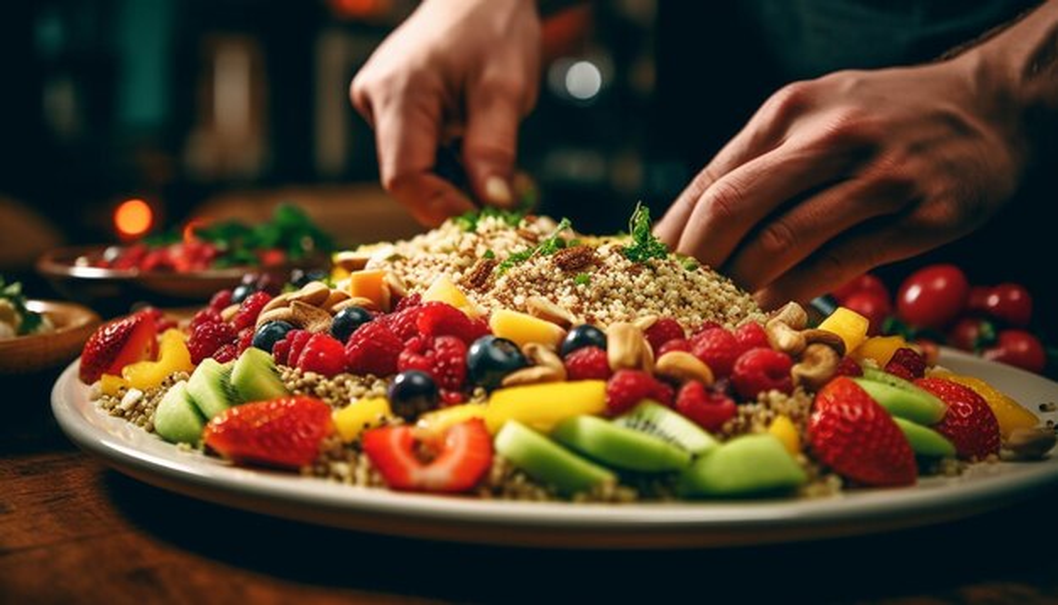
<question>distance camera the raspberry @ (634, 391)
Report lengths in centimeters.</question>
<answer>Its depth is about 44.1 cm.</answer>
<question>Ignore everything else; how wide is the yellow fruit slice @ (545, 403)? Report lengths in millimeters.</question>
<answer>About 14 mm.</answer>
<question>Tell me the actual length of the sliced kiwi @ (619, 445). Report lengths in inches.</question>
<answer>Estimated 1.6 in.</answer>
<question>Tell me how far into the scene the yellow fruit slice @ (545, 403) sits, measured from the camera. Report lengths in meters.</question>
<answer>The camera is 0.434 m from the yellow fruit slice @ (545, 403).</answer>
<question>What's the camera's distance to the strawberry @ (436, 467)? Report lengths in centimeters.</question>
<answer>Approximately 41.2 cm.</answer>
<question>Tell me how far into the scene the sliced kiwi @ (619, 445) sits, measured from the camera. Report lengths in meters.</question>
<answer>Around 0.414 m.</answer>
